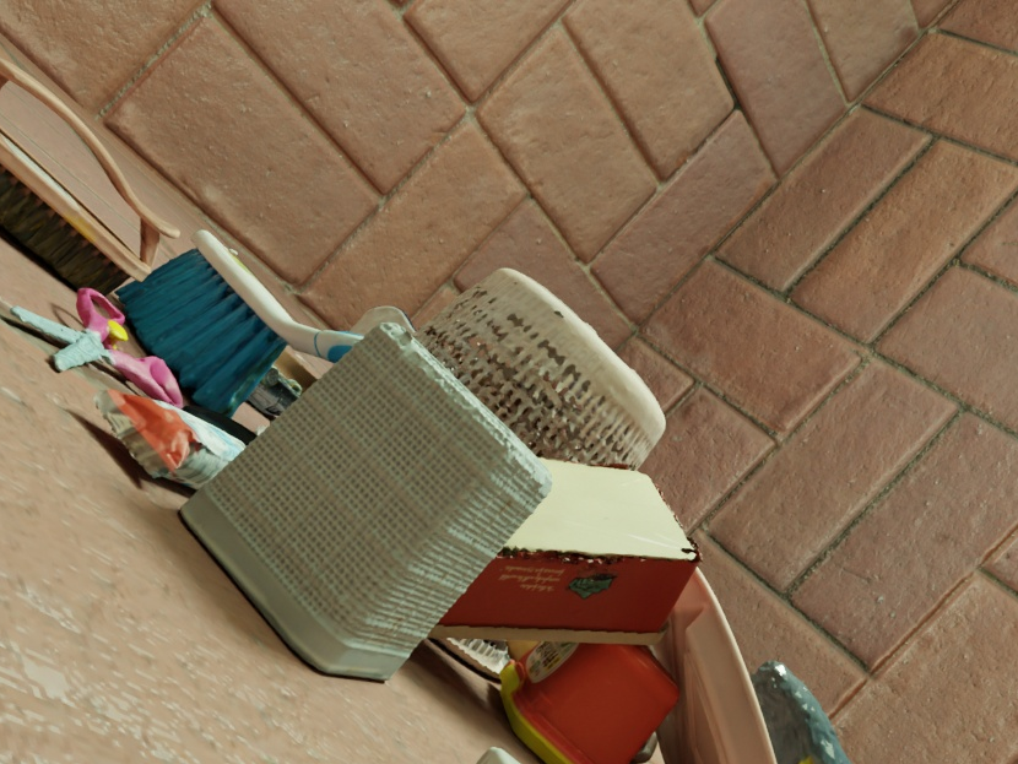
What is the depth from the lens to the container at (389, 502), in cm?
45.2
